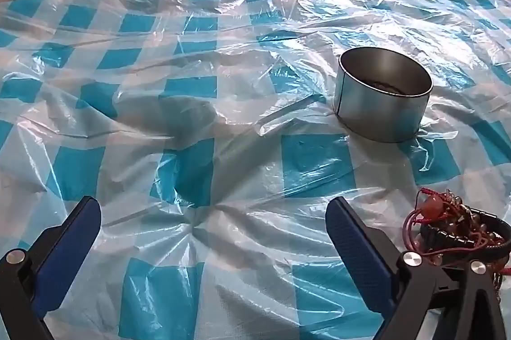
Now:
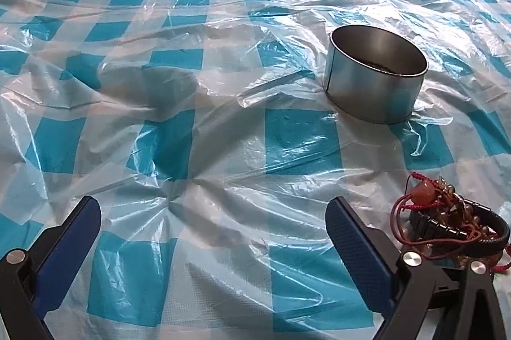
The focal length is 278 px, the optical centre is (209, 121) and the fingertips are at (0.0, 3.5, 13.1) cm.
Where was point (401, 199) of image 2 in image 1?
[412, 214]
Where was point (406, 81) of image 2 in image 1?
[413, 101]
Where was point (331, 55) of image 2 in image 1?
[340, 79]
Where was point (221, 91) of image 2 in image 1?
[238, 119]
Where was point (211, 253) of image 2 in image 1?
[237, 275]
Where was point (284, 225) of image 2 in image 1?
[304, 245]
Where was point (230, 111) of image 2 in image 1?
[248, 139]
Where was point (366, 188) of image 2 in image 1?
[379, 206]
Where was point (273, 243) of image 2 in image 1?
[295, 262]
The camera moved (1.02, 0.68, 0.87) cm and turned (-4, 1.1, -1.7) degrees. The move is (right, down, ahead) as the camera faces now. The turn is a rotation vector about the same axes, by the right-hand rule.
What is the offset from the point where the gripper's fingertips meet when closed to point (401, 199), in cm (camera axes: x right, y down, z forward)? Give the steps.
In image 1: (412, 214)
Lens distortion: too large to triangulate
Depth ≈ 14.1 cm
Right of the camera ≈ 12.2 cm
Down from the camera ≈ 5.0 cm
Offset = (right, down, depth) - fingertips = (12.2, 5.0, 14.1) - (0.0, 3.5, 13.1) = (12.2, 1.5, 1.0) cm
Between the fingers? no
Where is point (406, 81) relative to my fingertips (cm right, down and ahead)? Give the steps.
In image 1: (413, 101)
Lens distortion: too large to triangulate
Depth ≈ 17.5 cm
Right of the camera ≈ 15.3 cm
Down from the camera ≈ -3.1 cm
Offset = (right, down, depth) - fingertips = (15.3, -3.1, 17.5) - (0.0, 3.5, 13.1) = (15.3, -6.6, 4.4) cm
Between the fingers? no
